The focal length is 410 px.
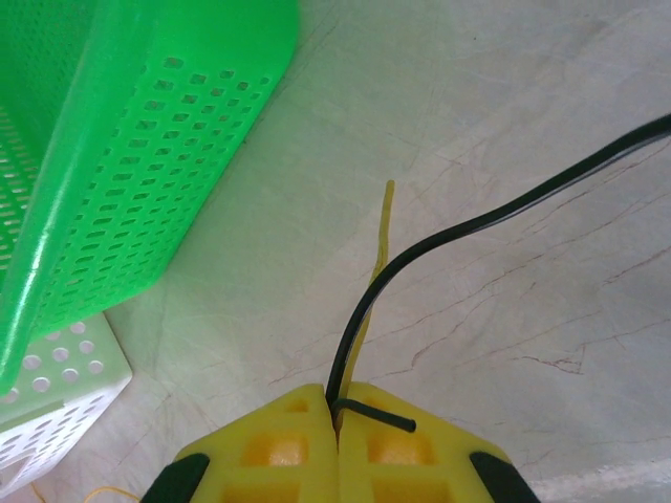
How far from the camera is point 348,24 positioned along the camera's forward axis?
0.163 m

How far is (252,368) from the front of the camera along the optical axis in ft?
0.708

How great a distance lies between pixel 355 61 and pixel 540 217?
0.303 ft

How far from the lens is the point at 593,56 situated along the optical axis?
12.1 cm

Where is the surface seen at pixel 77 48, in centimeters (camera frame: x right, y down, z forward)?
(-16.4, -13.2, 26.3)

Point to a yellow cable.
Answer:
[385,220]

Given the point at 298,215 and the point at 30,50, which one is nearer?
the point at 298,215

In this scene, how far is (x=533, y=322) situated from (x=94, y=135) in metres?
0.143

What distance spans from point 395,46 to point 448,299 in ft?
0.318

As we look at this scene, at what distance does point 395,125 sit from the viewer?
0.517ft

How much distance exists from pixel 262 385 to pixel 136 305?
0.112 metres

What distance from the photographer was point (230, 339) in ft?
0.730

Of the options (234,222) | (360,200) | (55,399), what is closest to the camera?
(360,200)

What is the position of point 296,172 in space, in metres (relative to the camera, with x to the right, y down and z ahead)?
(-0.016, -0.036, 0.186)

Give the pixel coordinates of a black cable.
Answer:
(436, 240)

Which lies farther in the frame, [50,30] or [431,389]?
[50,30]

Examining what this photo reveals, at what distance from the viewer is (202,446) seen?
0.067 m

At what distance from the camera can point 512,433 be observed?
14.7 cm

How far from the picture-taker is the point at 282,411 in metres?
0.078
